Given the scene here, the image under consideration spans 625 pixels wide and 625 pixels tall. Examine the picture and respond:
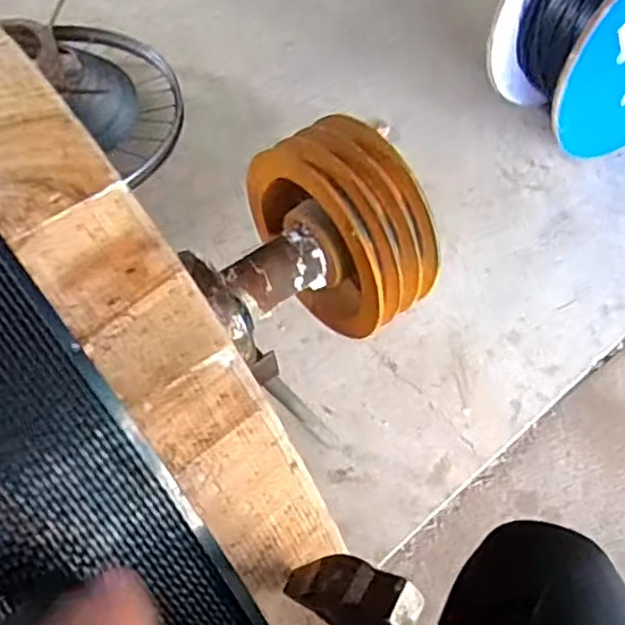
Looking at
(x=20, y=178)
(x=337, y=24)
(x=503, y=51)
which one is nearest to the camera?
(x=20, y=178)

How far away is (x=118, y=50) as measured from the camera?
1.561 metres

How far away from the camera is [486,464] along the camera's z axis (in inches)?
39.59

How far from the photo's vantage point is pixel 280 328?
1161 mm

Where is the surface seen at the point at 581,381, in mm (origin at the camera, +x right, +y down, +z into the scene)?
(445, 118, 1111)

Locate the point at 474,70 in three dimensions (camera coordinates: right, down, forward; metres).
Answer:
(0.351, -0.515, 1.526)

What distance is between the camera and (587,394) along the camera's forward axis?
1.100 m

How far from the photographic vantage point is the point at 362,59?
64.01 inches

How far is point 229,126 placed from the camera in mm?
1486

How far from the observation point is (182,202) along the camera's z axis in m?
1.335

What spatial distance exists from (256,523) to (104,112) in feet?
4.057

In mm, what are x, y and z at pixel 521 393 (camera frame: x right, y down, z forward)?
(338, 134, 1084)

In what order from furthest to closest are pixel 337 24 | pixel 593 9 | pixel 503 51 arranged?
pixel 337 24 → pixel 503 51 → pixel 593 9

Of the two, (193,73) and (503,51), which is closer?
(503,51)

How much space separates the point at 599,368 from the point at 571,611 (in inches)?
27.07

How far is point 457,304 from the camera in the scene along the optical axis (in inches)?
47.24

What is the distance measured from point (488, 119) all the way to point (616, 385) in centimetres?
64.0

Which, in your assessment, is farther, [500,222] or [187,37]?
[187,37]

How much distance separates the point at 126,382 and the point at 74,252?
0.207 feet

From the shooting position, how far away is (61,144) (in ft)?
1.059

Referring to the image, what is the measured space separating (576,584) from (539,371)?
2.022 ft

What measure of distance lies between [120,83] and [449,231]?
29.19 inches

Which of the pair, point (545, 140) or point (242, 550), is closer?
point (242, 550)
